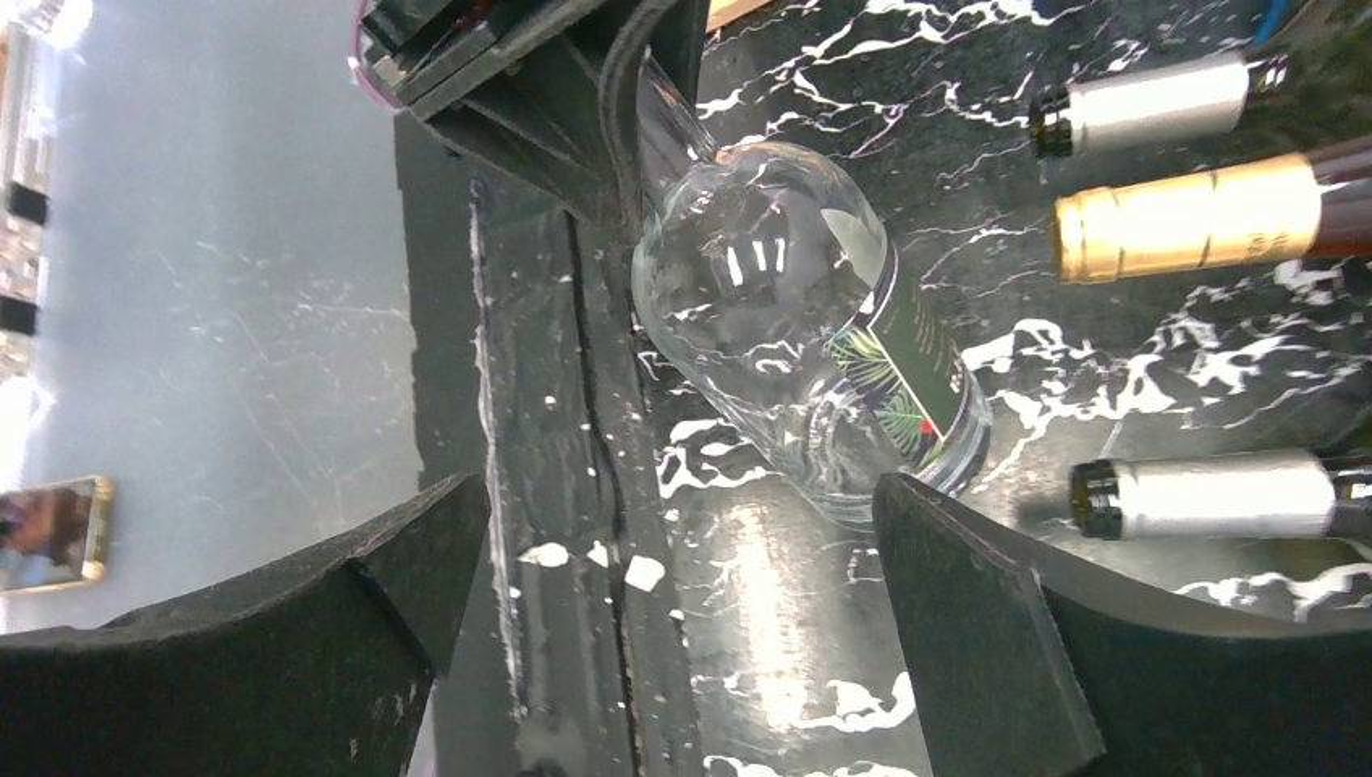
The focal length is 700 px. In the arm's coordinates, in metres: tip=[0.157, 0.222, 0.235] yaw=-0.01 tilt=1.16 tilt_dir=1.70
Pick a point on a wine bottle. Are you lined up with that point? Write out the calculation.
Wine bottle: pixel (1278, 209)
Where the gripper would land, going straight down: (811, 542)
Error right in the picture ≈ 0.153 m
Error up in the picture ≈ 0.079 m
Picture right, in the arm's axes = (cos(yaw), sin(yaw)) = (cos(-0.01), sin(-0.01)) = (1.000, -0.010)
Picture up, in the arm's axes = (-sin(yaw), cos(yaw)) = (0.010, 1.000)
Move = error right * picture right + error up * picture up = 0.153 * (1.000, -0.010) + 0.079 * (0.010, 1.000) = (0.154, 0.077) m
New position = tip + move = (0.157, 0.222) + (0.154, 0.077) = (0.311, 0.299) m
Length of the move = sqrt(0.154^2 + 0.077^2) = 0.172 m
Lined up (within 0.02 m)? 0.172 >= 0.02, so no
